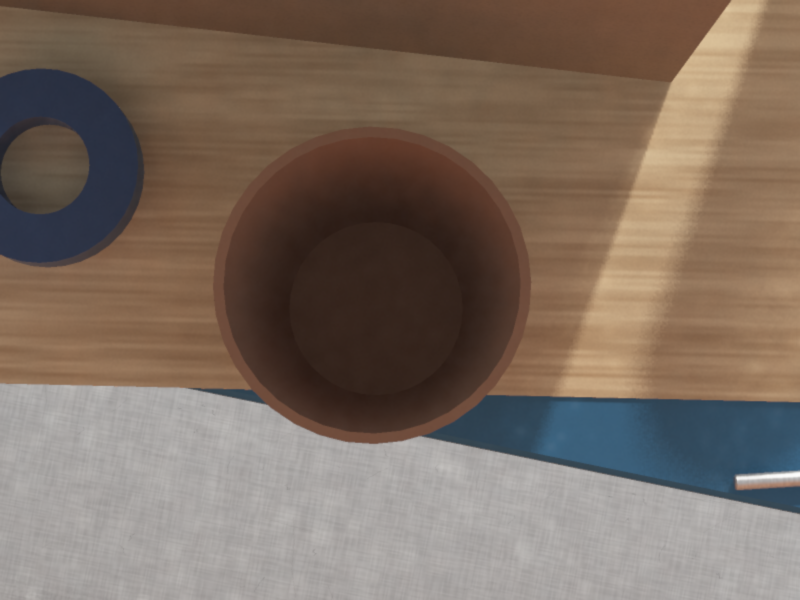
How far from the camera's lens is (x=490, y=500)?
149.0 centimetres

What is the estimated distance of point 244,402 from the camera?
149.4 cm

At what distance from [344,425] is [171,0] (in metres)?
0.16

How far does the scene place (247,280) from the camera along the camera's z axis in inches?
27.85

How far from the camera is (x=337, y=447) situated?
1.49 metres

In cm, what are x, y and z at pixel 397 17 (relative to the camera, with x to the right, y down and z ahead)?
(-0.1, -8.7, 73.1)

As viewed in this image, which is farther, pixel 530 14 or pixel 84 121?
pixel 84 121

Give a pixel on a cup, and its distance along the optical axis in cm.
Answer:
(372, 285), 78.3 cm

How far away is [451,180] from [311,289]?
10.4 centimetres

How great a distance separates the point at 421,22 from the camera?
2.410ft

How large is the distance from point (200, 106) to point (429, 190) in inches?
4.23

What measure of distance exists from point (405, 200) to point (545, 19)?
7.8cm

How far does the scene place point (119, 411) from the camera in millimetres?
1493

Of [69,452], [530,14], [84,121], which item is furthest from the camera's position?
[69,452]

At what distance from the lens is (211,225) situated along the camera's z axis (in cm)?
78.9

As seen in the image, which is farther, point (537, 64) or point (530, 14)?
point (537, 64)

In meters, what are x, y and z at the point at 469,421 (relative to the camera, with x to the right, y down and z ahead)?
(0.023, 0.040, 0.785)

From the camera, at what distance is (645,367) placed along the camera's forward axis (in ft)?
2.58
